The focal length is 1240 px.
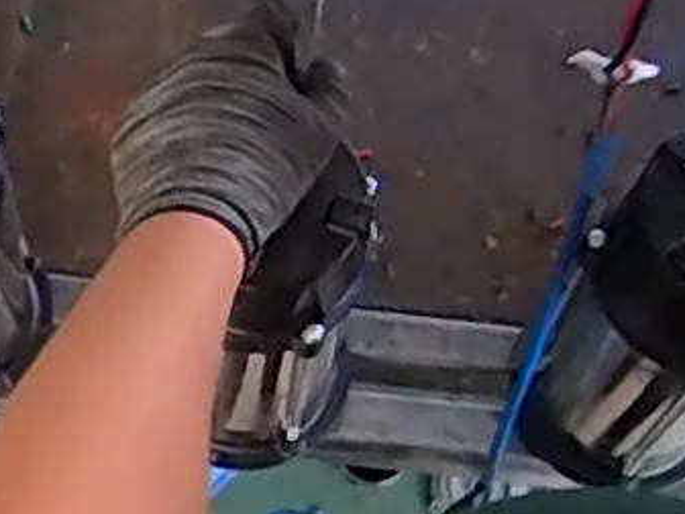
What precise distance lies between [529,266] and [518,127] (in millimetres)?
111

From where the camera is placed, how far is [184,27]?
3.210ft

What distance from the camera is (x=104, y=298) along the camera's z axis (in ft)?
1.599

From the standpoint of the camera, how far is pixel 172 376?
0.463 m

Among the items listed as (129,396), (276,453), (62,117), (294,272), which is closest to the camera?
(129,396)

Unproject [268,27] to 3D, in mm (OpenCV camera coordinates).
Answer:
(-37, -113, 606)

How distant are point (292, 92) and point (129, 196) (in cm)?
9.4

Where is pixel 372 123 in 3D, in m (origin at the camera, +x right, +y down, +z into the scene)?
(0.023, -0.103, 0.956)

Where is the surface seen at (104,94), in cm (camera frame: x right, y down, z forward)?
(-18.3, -12.5, 94.4)

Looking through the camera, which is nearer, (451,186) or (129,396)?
(129,396)

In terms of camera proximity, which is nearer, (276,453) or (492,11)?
(276,453)

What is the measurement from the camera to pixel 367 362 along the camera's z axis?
0.873m

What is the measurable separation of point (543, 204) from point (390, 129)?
0.129 meters

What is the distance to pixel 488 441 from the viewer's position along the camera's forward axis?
838 millimetres

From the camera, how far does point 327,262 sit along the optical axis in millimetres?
626

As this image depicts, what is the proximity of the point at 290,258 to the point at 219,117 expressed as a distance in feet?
0.268

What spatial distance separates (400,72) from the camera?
97.2 centimetres

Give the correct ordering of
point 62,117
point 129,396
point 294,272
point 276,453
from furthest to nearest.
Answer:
point 62,117 > point 276,453 > point 294,272 > point 129,396

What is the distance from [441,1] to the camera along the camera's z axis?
994 mm

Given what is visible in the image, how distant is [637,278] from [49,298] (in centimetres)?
41.4

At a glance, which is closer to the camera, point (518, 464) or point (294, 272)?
point (294, 272)

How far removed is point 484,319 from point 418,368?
61mm

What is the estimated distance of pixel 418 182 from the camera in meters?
0.925
